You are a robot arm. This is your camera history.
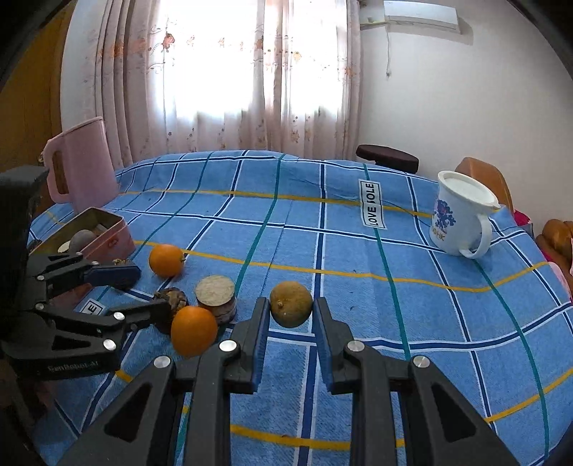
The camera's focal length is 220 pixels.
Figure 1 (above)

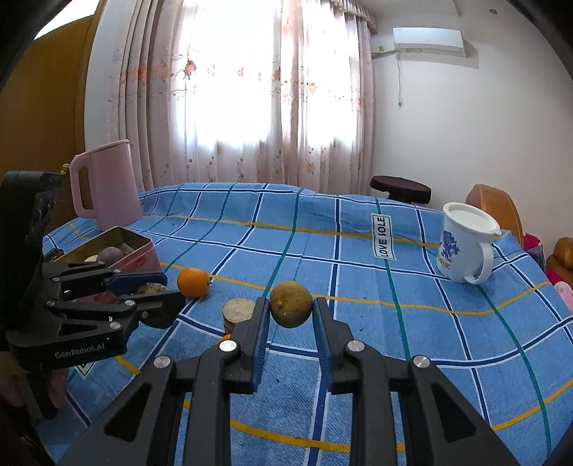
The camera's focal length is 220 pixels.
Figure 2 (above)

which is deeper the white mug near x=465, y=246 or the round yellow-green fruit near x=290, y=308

white mug

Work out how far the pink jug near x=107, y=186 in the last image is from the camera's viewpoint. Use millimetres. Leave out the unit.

375

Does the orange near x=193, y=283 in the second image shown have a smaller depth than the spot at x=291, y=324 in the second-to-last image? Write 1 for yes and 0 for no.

0

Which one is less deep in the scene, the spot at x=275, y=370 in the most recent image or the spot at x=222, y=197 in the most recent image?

spot at x=275, y=370 in the most recent image

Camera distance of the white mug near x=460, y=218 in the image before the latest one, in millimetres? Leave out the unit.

216

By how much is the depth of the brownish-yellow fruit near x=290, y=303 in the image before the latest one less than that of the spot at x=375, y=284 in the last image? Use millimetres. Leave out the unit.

147

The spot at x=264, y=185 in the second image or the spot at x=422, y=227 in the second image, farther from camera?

spot at x=264, y=185 in the second image

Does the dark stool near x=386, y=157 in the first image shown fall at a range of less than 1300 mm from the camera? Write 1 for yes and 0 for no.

0

